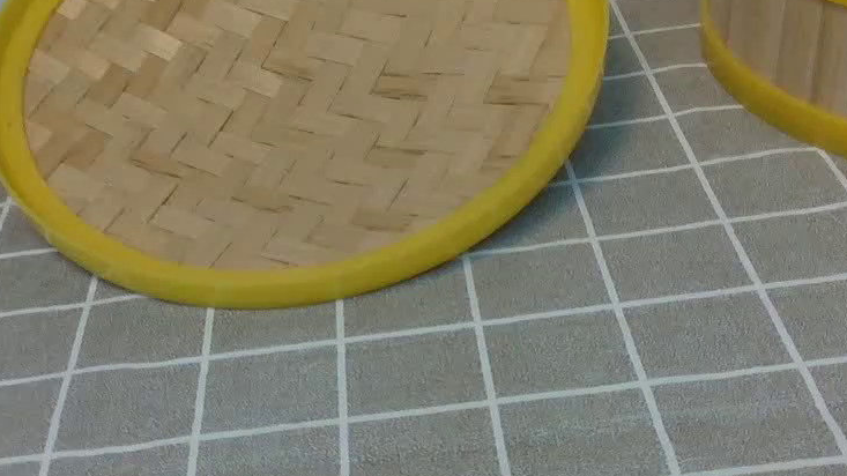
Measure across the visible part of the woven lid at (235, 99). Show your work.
Physical size: about 22.7 cm
Endpoints: (23, 99), (555, 99)
Apparent size = 555 - 23 = 532 px
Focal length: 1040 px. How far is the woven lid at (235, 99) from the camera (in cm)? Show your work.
Distance from the camera = focal length * physical size / apparent size = 1040 * 22.7 / 532 = 44.4 cm
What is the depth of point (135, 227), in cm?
41.2
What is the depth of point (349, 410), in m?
0.34
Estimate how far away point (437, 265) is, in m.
0.39
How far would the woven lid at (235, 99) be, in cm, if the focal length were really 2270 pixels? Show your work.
Distance from the camera = focal length * physical size / apparent size = 2270 * 22.7 / 532 = 96.9 cm
